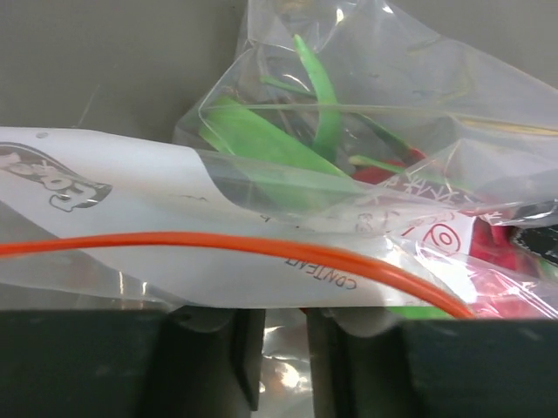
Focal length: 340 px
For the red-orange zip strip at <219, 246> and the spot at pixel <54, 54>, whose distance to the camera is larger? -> the spot at pixel <54, 54>
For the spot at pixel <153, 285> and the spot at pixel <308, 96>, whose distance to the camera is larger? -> the spot at pixel <308, 96>
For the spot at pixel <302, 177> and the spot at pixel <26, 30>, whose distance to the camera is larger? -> the spot at pixel <26, 30>
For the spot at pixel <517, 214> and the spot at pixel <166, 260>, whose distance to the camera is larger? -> the spot at pixel <517, 214>
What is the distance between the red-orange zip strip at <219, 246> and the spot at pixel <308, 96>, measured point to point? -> 97 millimeters
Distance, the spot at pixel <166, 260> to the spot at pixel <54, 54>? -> 106 millimeters
